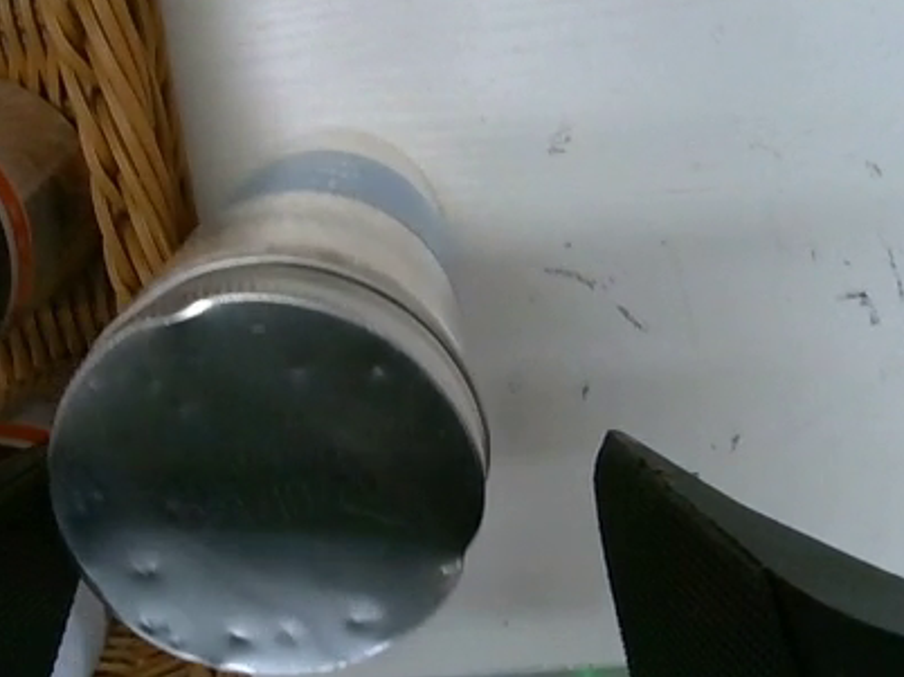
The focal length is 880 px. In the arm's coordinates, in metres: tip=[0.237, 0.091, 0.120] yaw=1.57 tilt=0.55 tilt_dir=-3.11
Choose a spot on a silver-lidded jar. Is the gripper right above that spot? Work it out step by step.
Silver-lidded jar: at (270, 453)
Where the gripper would land: (345, 450)
Gap right in the image ≈ -0.007 m
Gap up in the image ≈ 0.016 m
Image right, in the arm's axes = (cos(yaw), sin(yaw)) = (cos(1.57), sin(1.57)) = (0.001, 1.000)
Image up, in the arm's axes = (-sin(yaw), cos(yaw)) = (-1.000, 0.001)
Move = gap right * image right + gap up * image up = -0.007 * (0.001, 1.000) + 0.016 * (-1.000, 0.001) = (-0.016, -0.007) m
New position = tip + move = (0.237, 0.091) + (-0.016, -0.007) = (0.221, 0.084) m
Distance to move = sqrt((-0.016)^2 + (-0.007)^2) = 0.017 m
Lined up (within 0.02 m)? 0.017 < 0.02, so yes
